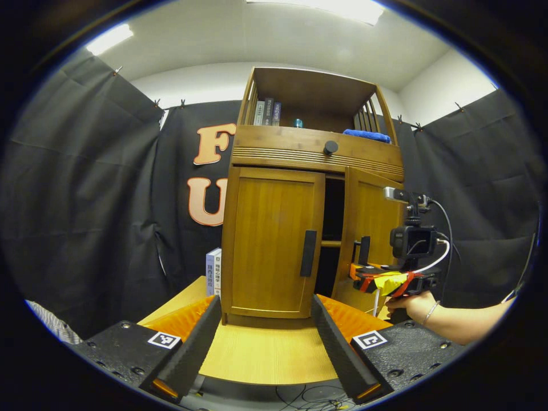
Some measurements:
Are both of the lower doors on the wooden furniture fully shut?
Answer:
No, one is open.
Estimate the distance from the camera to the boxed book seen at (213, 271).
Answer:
0.691 meters
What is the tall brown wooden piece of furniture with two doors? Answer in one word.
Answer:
Cabinet
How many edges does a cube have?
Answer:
Twelve edges
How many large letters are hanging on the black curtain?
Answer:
There are two large letters on the curtain.
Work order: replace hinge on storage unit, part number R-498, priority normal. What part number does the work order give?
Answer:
R-498
